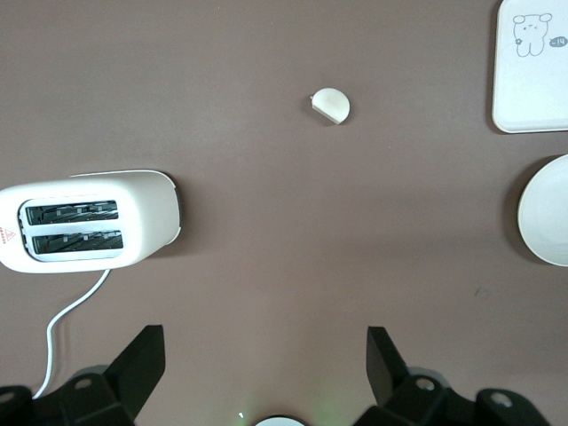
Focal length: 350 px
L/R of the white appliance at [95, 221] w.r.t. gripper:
Left.
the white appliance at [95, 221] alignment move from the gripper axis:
25.4 cm to the left / 2.9 cm up.
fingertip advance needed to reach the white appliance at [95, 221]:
31.0 cm.
